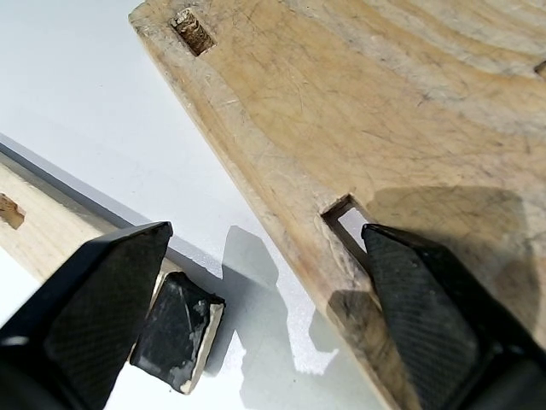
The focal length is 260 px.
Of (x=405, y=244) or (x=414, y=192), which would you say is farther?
(x=414, y=192)

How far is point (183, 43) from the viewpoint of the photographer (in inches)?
5.00

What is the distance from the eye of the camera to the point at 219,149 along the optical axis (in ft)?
0.354

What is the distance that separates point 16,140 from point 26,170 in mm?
35

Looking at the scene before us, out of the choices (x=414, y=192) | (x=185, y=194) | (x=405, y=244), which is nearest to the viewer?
(x=405, y=244)

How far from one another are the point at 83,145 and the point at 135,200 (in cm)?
5.3

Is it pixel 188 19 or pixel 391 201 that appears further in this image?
pixel 188 19

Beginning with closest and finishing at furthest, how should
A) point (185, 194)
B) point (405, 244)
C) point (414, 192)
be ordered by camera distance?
point (405, 244) → point (414, 192) → point (185, 194)

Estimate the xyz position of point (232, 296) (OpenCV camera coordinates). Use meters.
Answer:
(-0.018, 0.034, 0.113)

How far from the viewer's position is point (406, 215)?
9.3 centimetres

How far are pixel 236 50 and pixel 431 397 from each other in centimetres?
14.7

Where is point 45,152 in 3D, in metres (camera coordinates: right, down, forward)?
(-0.137, -0.040, 0.154)

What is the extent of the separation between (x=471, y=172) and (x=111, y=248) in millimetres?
117

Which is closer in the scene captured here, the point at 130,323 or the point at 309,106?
the point at 130,323

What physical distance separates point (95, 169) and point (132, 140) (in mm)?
26

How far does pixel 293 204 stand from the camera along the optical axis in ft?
0.319

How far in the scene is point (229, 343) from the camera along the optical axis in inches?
4.23

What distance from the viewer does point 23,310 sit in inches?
1.99

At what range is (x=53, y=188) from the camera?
0.456 feet

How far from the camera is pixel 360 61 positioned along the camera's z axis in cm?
11.2

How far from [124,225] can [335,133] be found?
4.37 inches

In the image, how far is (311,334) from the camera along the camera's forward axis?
0.340 ft

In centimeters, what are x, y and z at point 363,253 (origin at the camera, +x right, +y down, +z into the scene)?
(3.3, 1.3, 9.6)
